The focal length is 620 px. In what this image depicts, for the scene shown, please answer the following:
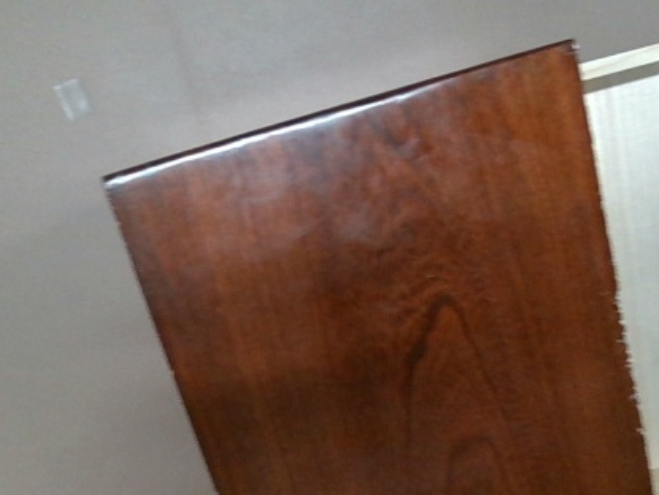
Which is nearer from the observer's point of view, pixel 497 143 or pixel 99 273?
pixel 497 143

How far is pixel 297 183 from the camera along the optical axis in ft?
1.075

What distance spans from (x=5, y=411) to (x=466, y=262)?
1.479 feet

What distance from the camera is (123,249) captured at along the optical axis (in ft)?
1.751

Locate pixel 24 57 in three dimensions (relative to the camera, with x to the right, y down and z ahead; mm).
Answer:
(-249, -154, 504)

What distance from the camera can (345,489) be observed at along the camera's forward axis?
356 mm

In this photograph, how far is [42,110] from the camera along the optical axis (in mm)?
511

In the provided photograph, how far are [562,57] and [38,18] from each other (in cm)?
40.4

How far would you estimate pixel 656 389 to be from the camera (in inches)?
18.20

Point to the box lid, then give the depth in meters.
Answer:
(396, 343), 0.344 meters

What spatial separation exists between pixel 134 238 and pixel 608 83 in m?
0.318

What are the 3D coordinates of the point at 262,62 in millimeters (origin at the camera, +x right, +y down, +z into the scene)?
(-55, -152, 519)

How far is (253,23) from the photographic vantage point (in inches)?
20.23

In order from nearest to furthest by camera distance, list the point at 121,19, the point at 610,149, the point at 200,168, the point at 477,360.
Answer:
the point at 200,168 → the point at 477,360 → the point at 610,149 → the point at 121,19

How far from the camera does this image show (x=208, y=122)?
52.3 cm

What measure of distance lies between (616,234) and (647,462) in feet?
0.516

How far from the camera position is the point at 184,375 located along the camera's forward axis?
1.110 feet

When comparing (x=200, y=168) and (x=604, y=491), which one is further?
(x=604, y=491)
